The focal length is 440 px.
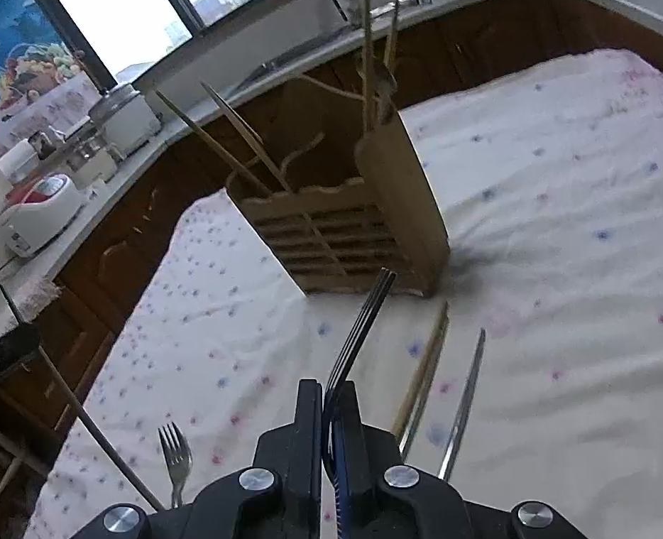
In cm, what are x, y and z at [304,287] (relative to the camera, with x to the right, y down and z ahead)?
(-2.5, 1.7, 40.8)

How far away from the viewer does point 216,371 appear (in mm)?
391

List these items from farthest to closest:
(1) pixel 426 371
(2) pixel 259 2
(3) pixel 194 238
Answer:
(2) pixel 259 2, (3) pixel 194 238, (1) pixel 426 371

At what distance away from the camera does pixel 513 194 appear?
36.5cm

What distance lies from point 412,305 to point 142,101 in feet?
5.767

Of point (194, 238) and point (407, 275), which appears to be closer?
point (407, 275)

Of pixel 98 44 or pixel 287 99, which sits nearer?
pixel 287 99

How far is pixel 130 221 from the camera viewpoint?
1.266 metres

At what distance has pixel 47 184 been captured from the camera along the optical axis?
3.967 feet

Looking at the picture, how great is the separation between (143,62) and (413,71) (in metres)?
1.473

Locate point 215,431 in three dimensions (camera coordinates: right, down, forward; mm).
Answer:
(-95, 133, 331)

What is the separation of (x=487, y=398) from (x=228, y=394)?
0.218 metres

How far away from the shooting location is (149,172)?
1385mm

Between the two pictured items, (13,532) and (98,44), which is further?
(98,44)

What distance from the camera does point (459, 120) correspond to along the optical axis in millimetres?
512

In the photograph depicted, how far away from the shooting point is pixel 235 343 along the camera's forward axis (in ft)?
1.342

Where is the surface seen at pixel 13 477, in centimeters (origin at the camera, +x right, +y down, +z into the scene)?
(-87.0, 57.1, 85.9)

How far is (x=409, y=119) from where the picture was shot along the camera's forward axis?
1.859 ft

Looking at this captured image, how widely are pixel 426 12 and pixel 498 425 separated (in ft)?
3.729

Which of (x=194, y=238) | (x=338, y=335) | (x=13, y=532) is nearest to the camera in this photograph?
(x=338, y=335)

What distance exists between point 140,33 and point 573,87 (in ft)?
6.751

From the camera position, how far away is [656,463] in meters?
0.158

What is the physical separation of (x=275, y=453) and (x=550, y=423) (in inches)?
7.28
